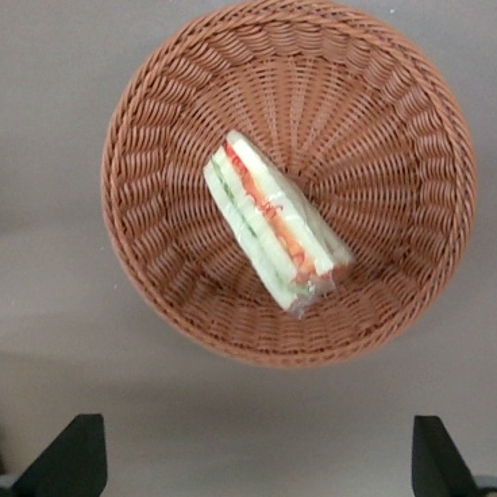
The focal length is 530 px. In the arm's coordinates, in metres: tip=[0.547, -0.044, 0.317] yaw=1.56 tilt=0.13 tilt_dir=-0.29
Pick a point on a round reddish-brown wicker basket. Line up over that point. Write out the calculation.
Round reddish-brown wicker basket: pixel (408, 128)
Where the gripper would land: (292, 247)
Error right in the image ≈ 0.091 m
Error up in the image ≈ 0.073 m
Image right, in the arm's axes = (cos(yaw), sin(yaw)) = (cos(1.56), sin(1.56)) = (0.011, 1.000)
Image up, in the arm's axes = (-sin(yaw), cos(yaw)) = (-1.000, 0.011)
Move = error right × image right + error up × image up = 0.091 × (0.011, 1.000) + 0.073 × (-1.000, 0.011) = (-0.072, 0.092) m
Target = tip + move = (0.547, -0.044) + (-0.072, 0.092) = (0.475, 0.048) m
Distance to move = √((-0.072)² + 0.092²) = 0.117 m
Lined up before the move (within 0.02 m)? 0.117 ≥ 0.02, so no
